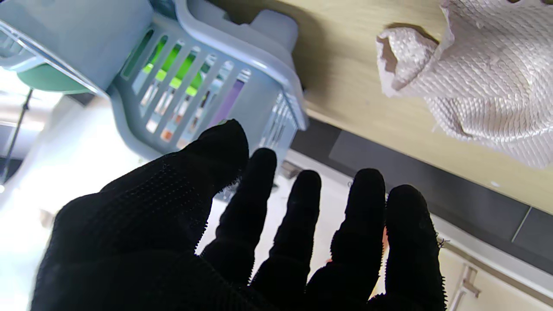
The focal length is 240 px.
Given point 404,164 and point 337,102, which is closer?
point 337,102

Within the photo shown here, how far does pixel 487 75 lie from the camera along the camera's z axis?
0.16m

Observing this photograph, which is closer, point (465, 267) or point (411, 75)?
point (411, 75)

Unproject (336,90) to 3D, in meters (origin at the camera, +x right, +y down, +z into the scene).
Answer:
(0.104, -0.107, 0.363)

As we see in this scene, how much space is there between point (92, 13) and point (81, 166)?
88.5 cm

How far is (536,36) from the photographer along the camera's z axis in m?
0.14

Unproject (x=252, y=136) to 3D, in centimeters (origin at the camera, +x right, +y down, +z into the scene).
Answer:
(-1.7, -2.3, 23.6)

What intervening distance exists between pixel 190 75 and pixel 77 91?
0.16m

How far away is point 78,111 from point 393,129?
1.12m

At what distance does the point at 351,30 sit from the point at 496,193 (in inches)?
17.42

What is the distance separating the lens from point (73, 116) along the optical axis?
3.083 ft

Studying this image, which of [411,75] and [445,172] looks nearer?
[411,75]

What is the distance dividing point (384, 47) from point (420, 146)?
27.9 centimetres

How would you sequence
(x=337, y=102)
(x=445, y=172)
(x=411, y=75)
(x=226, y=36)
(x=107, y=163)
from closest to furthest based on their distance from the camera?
(x=411, y=75) < (x=226, y=36) < (x=337, y=102) < (x=445, y=172) < (x=107, y=163)

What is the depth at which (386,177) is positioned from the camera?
1.737 feet

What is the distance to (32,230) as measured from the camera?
0.92 metres

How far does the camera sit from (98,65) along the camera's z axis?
0.21 metres

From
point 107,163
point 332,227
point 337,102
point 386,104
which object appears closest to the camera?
point 386,104

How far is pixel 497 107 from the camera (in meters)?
0.18

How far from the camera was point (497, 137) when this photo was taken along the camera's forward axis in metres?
0.18

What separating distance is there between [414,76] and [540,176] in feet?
0.85

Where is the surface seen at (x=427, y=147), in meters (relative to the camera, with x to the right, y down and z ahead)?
(0.267, -0.020, 0.395)

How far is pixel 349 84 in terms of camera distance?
1.056 feet
